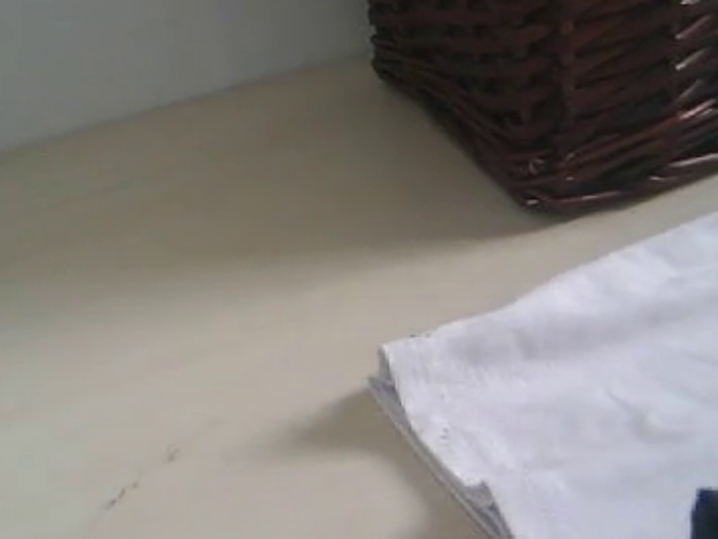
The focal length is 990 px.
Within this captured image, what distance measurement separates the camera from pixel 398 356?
1.329 ft

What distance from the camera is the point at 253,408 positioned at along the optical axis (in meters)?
0.40

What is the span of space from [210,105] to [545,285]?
1.024 ft

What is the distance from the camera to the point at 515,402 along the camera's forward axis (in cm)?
37.5

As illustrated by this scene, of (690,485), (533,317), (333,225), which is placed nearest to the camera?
(690,485)

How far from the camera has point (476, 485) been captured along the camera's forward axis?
0.34m

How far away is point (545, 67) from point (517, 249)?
0.08 m

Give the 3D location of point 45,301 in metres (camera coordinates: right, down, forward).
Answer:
(-0.157, 0.016, 0.490)

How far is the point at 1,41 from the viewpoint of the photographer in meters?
0.62

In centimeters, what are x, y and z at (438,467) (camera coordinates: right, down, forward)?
(2.8, 7.0, 35.4)

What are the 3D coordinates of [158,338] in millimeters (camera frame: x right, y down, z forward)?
(-92, 31, 448)

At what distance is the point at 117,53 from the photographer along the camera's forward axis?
64.3 cm

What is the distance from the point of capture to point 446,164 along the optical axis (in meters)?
0.54

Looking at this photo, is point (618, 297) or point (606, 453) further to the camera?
point (618, 297)

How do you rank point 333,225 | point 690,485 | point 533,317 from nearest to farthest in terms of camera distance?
point 690,485, point 533,317, point 333,225

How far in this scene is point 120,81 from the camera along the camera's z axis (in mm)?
653

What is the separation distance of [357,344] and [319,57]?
0.32m

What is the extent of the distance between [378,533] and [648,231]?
206 mm

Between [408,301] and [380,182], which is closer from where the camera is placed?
[408,301]

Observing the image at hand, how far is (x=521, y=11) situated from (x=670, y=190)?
12.0 cm

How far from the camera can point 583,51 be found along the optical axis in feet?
1.42

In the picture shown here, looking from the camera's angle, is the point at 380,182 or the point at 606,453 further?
the point at 380,182

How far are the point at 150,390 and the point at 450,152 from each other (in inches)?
8.77
